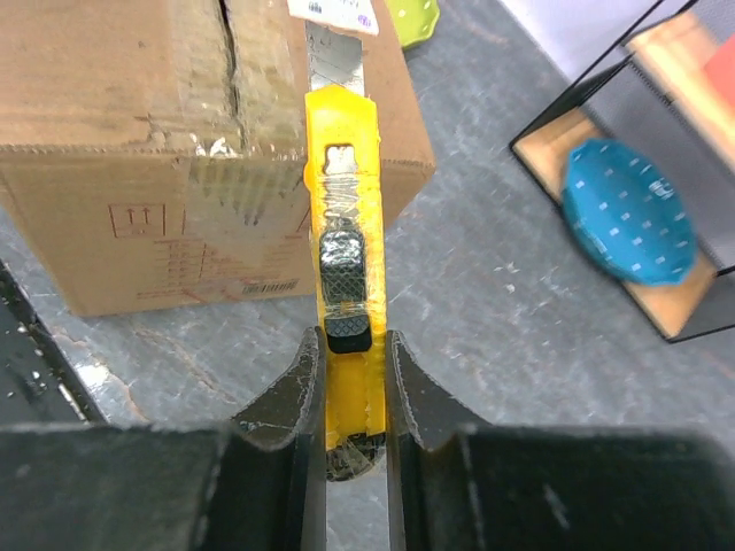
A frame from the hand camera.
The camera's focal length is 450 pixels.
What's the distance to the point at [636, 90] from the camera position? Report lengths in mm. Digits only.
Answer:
605
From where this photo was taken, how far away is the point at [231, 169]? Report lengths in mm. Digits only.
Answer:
184
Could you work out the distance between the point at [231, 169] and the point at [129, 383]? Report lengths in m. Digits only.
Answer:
0.193
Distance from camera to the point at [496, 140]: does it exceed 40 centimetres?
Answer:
Yep
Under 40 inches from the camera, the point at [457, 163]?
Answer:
Yep
